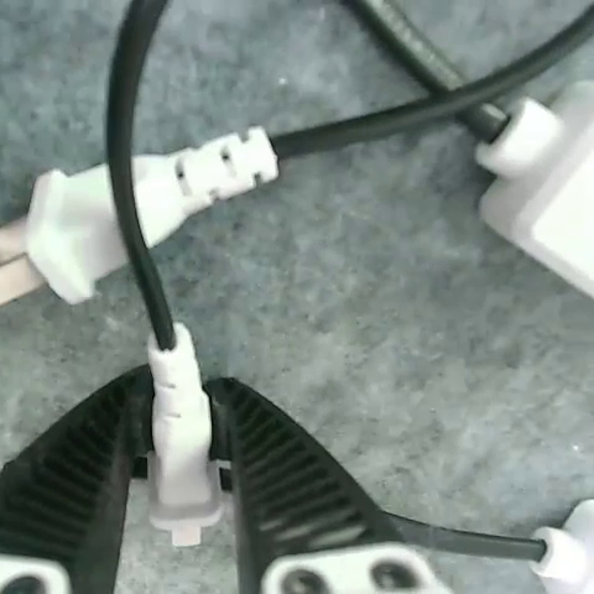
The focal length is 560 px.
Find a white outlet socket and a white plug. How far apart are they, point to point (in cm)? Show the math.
White outlet socket: at (555, 204), depth ~ 9.1 cm
White plug: at (178, 464), depth ~ 10.6 cm
Difference in the image plane ~ 7.8 cm
Depth difference = 10.6 - 9.1 = 1.5 cm
Total distance = sqrt(difference in the image plane**2 + depth difference**2) = sqrt(7.8**2 + 1.5**2) = 7.9 cm
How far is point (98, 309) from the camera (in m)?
0.115
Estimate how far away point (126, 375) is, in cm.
11.9
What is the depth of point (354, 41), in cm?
9.7
